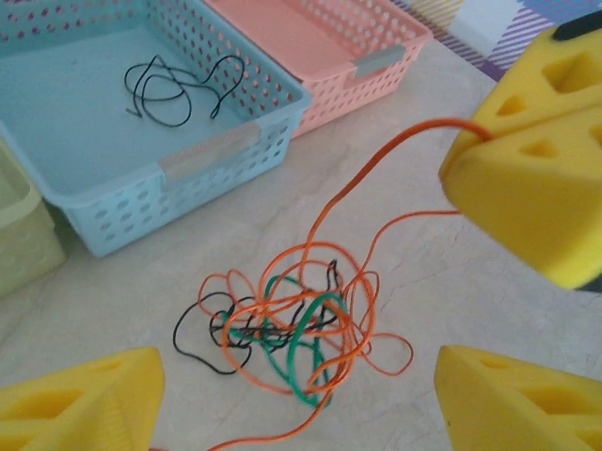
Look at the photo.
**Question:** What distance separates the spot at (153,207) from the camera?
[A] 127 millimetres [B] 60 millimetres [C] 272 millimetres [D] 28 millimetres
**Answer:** [C] 272 millimetres

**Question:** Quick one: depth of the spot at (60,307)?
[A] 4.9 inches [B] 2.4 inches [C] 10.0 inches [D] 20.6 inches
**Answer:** [C] 10.0 inches

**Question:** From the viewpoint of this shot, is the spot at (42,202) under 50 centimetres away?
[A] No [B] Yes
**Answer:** [B] Yes

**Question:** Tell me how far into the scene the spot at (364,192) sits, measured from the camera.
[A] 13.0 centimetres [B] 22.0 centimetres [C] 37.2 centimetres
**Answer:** [C] 37.2 centimetres

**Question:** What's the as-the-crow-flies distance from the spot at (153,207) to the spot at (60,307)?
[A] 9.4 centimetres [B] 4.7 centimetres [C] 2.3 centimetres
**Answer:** [A] 9.4 centimetres

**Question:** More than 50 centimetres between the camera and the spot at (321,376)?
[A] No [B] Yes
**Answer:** [A] No

